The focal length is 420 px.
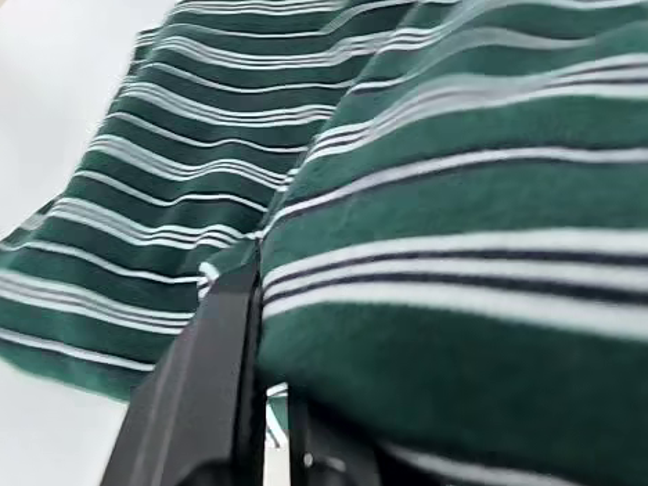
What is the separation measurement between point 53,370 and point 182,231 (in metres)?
0.068

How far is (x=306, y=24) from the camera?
23.0 centimetres

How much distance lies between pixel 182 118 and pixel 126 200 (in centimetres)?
5.5

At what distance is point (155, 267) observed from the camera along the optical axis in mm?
152

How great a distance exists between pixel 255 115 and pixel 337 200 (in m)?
0.135

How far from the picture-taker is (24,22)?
398 mm

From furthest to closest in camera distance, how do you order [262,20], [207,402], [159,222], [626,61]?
[262,20], [159,222], [626,61], [207,402]

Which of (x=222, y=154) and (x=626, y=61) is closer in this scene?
(x=626, y=61)

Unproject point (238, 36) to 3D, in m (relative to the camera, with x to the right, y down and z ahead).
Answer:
(-0.047, -0.114, 0.231)

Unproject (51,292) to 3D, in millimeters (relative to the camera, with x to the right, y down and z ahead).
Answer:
(-100, 18, 147)

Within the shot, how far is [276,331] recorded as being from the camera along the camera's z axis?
0.218ft

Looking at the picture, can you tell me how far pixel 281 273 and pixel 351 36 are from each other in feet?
0.593

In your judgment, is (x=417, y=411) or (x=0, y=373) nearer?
(x=417, y=411)

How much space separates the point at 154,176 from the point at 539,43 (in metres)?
0.152

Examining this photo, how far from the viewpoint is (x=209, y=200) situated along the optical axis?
16.8cm

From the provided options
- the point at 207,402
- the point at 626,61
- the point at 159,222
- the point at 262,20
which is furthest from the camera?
the point at 262,20

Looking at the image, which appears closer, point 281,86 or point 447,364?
point 447,364

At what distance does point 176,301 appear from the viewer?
0.467ft

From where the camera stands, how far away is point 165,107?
204 millimetres

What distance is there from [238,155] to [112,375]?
0.336ft

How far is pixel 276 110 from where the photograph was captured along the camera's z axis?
7.86 inches

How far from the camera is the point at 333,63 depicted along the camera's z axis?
0.687 feet

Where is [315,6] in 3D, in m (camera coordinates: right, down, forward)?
(-0.006, -0.132, 0.238)
